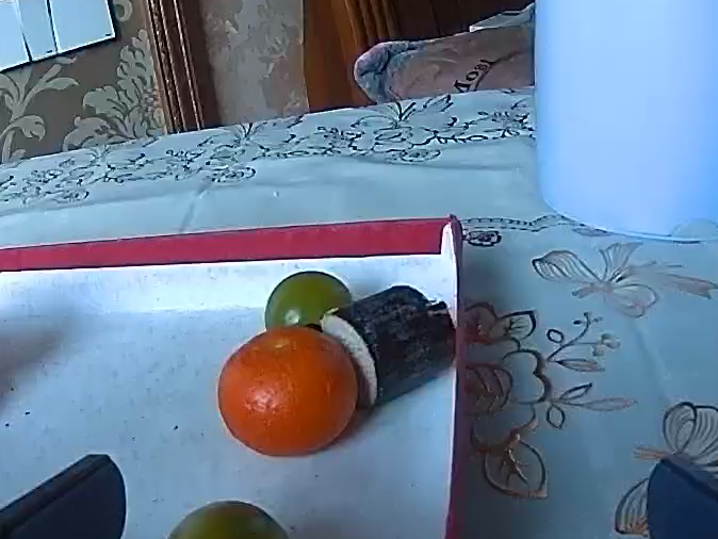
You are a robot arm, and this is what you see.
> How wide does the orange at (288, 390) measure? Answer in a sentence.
The true width of the orange at (288, 390) is 4.3 centimeters.
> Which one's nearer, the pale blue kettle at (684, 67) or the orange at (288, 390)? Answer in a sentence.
Looking at the pale blue kettle at (684, 67) and the orange at (288, 390), the camera sits closer to the orange.
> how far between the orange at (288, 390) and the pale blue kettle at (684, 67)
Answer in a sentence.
The orange at (288, 390) and the pale blue kettle at (684, 67) sit about 23.1 centimeters from each other.
